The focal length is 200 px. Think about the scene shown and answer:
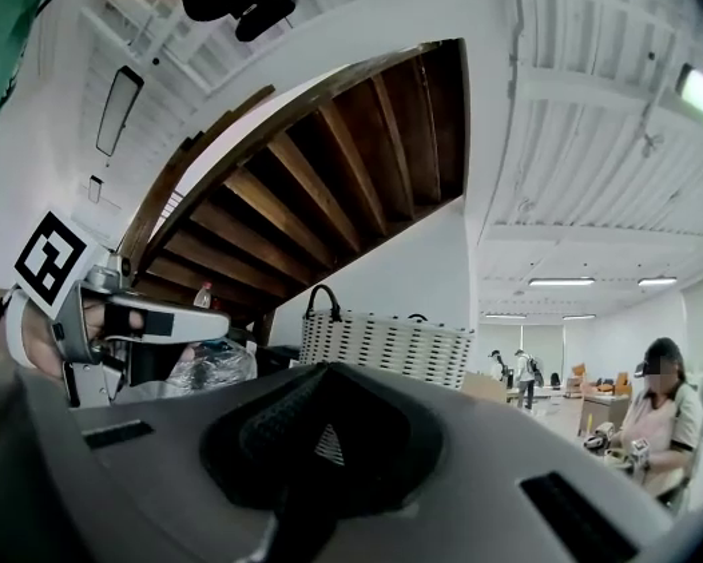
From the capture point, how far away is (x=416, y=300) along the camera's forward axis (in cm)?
158.6

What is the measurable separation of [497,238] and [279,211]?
2.27 metres

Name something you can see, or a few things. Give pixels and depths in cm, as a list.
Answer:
- stair (300, 159): 93.5 cm

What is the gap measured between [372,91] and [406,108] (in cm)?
28.9

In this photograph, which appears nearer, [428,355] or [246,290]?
[428,355]

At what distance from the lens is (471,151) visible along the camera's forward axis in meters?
1.05

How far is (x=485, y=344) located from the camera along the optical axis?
458.7cm

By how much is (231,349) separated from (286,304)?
138.0 cm

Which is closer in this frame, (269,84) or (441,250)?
(269,84)

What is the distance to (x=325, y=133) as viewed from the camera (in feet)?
2.71

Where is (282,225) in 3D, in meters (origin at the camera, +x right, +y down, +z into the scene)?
(-0.435, -0.357, 1.200)

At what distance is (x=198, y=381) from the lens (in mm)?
506

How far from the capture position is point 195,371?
50.3 cm

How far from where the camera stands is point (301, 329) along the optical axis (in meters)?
1.86

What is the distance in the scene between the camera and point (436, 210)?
65.85 inches

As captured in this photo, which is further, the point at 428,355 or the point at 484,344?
the point at 484,344

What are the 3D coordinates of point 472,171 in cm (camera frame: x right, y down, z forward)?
(86.5, -74.7, 120.3)

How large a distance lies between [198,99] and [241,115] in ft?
2.41
